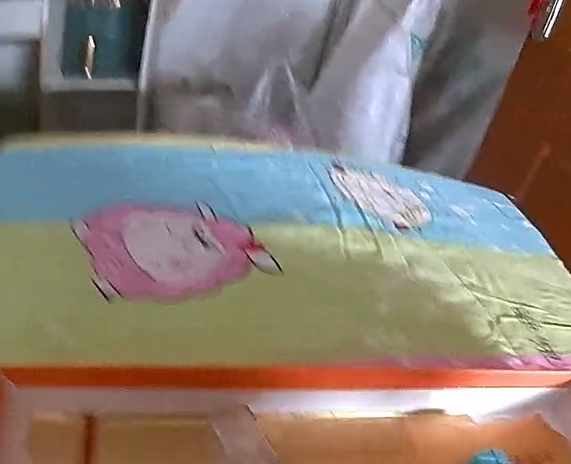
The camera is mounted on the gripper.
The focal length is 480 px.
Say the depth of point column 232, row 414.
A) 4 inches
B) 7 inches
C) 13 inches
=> B
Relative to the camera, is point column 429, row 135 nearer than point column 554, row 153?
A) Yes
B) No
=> B
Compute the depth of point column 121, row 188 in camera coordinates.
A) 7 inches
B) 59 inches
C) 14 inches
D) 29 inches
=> C
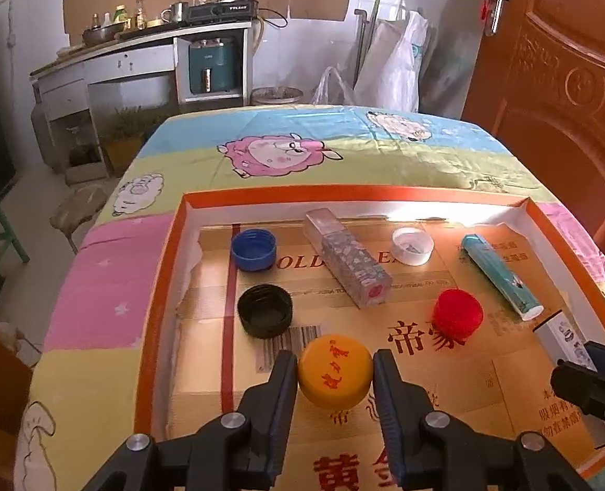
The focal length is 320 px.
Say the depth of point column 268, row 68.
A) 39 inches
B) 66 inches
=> B
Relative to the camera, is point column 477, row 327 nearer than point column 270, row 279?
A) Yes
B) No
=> A
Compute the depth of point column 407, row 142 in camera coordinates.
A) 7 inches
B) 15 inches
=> B
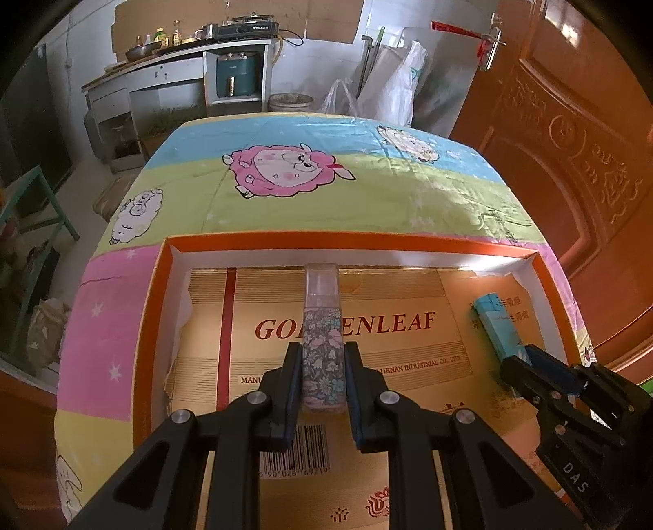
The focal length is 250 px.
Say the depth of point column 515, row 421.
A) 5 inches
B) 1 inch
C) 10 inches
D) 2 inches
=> A
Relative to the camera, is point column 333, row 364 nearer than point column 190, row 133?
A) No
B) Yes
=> B
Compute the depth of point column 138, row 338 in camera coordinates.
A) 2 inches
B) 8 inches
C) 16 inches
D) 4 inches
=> D
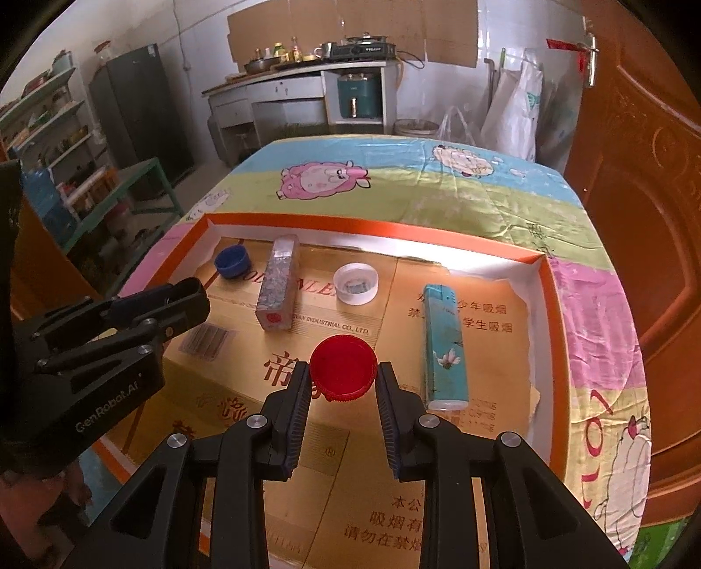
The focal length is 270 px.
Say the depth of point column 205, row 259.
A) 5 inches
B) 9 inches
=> B
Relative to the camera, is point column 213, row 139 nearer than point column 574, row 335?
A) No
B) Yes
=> A
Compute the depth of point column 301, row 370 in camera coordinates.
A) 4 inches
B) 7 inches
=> A
